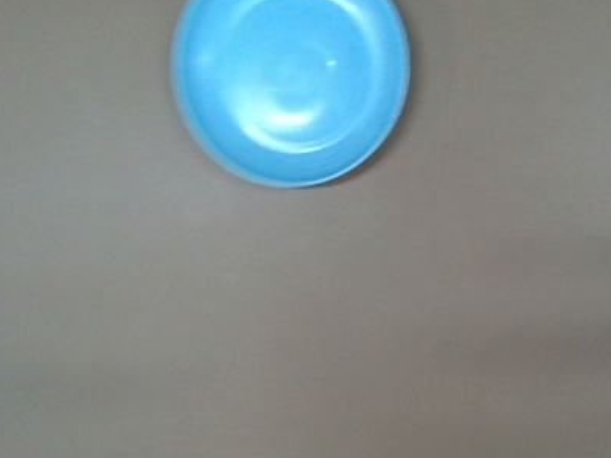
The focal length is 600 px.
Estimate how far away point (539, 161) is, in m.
0.534
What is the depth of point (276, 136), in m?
0.535
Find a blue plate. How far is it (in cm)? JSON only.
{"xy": [290, 65], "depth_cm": 52.5}
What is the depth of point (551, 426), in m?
0.571
